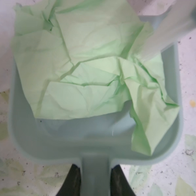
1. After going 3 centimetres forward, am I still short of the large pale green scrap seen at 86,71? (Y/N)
N.
